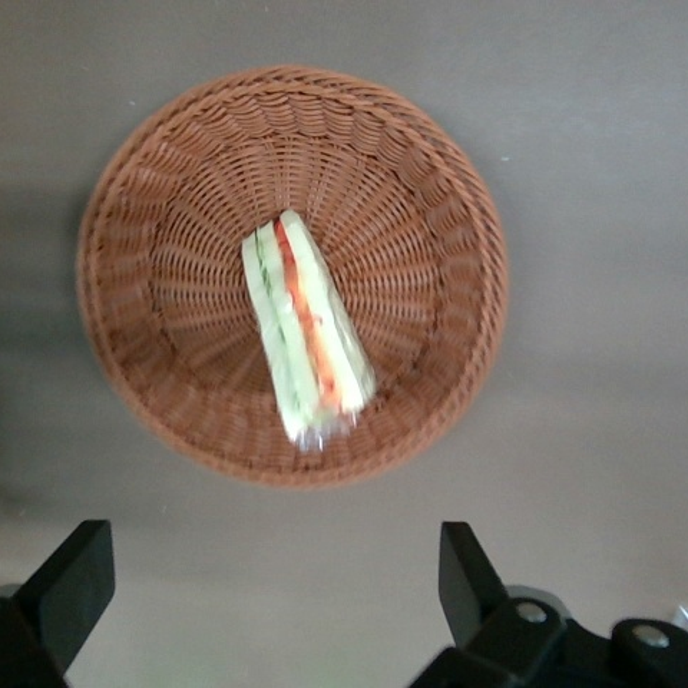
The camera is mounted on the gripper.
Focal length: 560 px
Q: At which pixel can you see a sandwich, and how far away, in mm? Write "None" for anything that's not in the picture.
A: (304,326), 347 millimetres
Q: How far forward of the tool tip is the basket at (168,187), along the tool axis? Write "None" for anything that's not in the picture.
A: Roughly 255 millimetres ahead of the tips.
